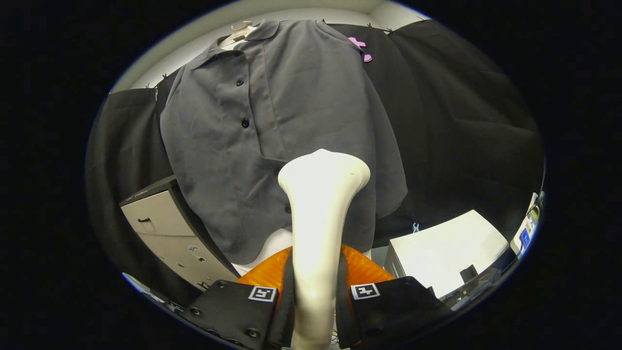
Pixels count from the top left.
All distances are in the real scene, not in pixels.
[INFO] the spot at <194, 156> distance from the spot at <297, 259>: 330mm.
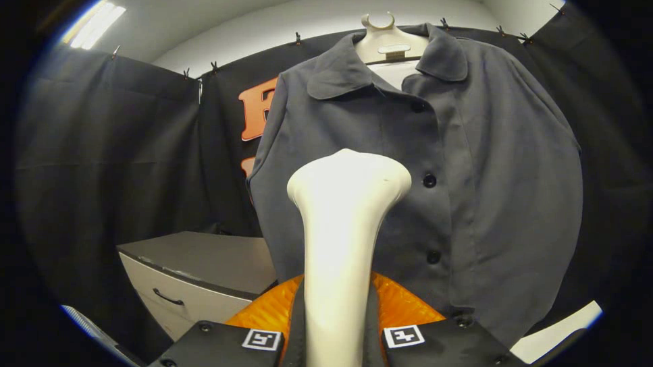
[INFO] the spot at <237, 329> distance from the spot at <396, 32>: 488mm.
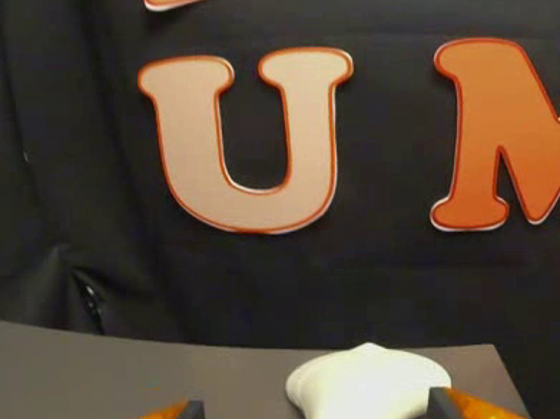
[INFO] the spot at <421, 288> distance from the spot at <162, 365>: 475mm.
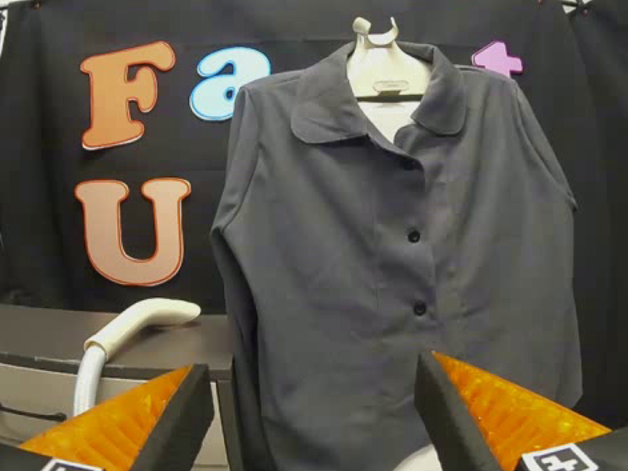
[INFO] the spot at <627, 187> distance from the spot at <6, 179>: 2035mm.
